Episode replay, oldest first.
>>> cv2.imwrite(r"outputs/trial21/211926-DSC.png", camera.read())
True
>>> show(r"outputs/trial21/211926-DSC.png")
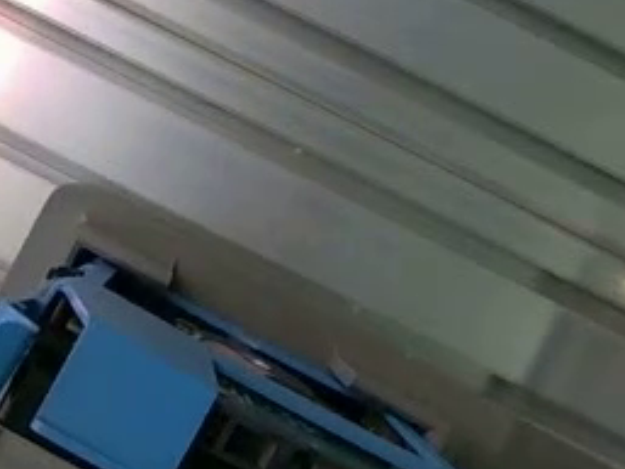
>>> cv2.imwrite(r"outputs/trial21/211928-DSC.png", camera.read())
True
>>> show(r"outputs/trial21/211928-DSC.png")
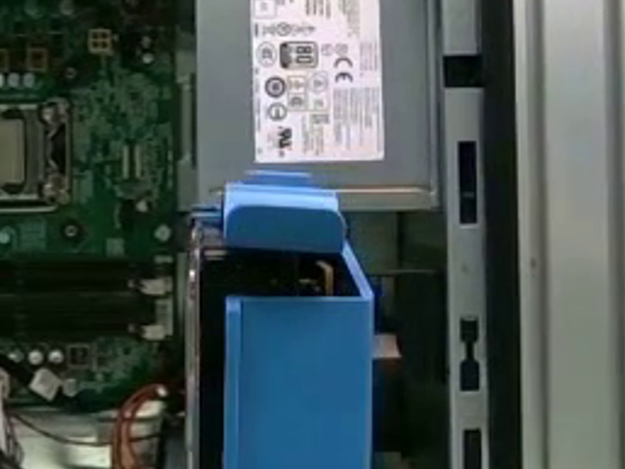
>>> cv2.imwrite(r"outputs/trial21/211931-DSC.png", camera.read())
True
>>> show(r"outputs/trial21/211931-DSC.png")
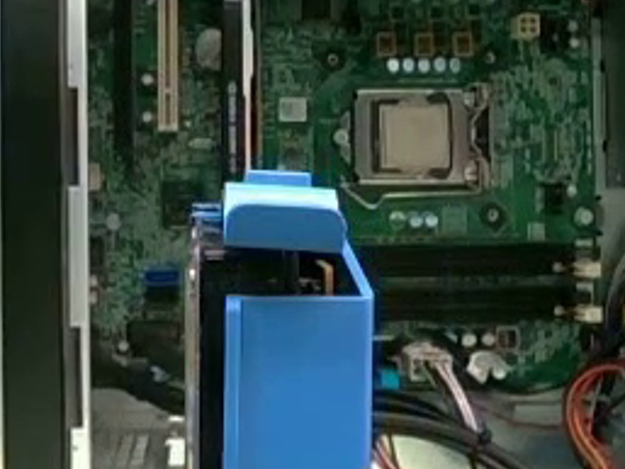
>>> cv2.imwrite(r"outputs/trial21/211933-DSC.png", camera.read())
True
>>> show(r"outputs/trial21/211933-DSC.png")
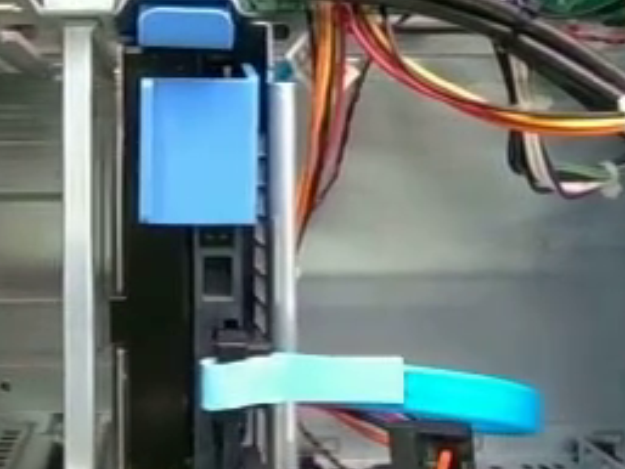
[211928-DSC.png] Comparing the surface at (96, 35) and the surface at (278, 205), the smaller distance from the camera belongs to the surface at (278, 205).
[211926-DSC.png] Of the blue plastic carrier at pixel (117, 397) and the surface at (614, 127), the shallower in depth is the blue plastic carrier at pixel (117, 397).
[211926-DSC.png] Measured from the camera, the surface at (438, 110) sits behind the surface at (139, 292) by 60 mm.
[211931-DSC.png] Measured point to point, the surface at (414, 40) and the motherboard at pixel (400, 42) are 8 mm apart.
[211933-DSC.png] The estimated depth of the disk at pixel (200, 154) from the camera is 168 mm.
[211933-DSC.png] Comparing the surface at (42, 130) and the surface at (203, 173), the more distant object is the surface at (42, 130).
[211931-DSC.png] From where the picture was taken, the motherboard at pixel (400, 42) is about 458 mm away.
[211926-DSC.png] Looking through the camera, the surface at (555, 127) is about 340 mm away.
